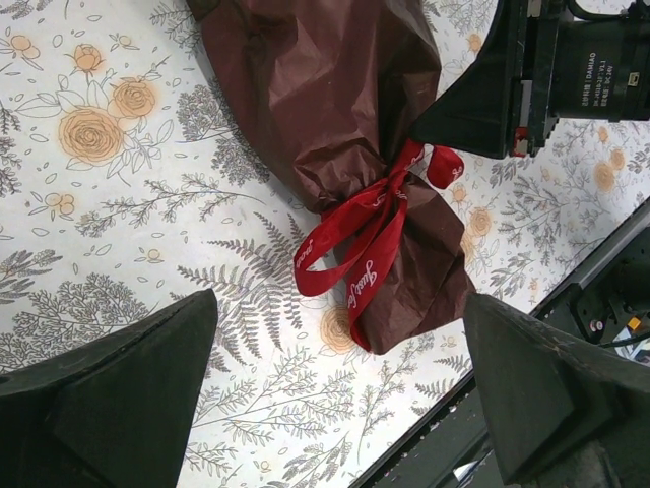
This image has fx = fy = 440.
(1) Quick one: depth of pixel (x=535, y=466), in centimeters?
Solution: 9.4 cm.
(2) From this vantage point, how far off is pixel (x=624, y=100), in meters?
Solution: The depth is 0.237 m.
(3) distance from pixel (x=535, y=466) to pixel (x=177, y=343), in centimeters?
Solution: Looks like 9.2 cm.
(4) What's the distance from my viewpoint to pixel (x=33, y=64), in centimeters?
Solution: Roughly 30.3 cm.
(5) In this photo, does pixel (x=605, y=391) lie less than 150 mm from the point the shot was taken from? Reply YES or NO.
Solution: YES
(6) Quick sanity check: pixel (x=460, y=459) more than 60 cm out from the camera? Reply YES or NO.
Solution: NO
